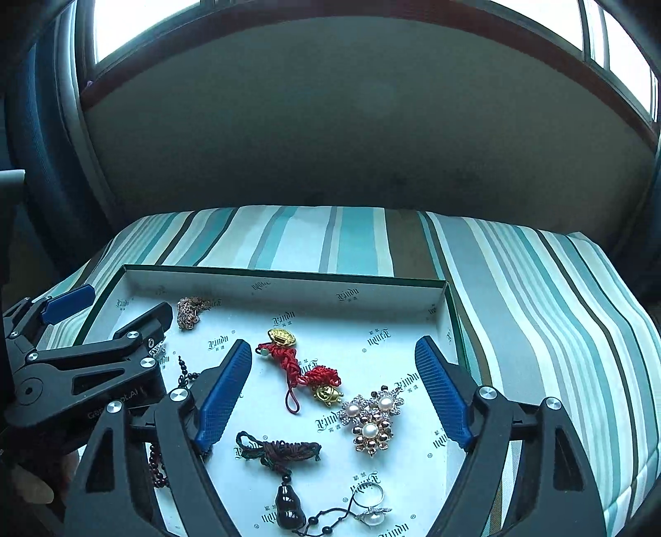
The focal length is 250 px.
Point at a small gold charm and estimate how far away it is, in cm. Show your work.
Pixel: (283, 338)
Edges: (267, 333), (295, 340)
Size in the image = sqrt((295 - 267)**2 + (340 - 333)**2) = 29 px
Real size ~ 2.2 cm
Depth = focal length * real size / size in the image = 250 * 2.2 / 29 = 19.0 cm
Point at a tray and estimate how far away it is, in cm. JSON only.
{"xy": [361, 327], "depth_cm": 19.6}
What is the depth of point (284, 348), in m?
0.179
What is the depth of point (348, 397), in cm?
15.7
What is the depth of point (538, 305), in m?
0.217
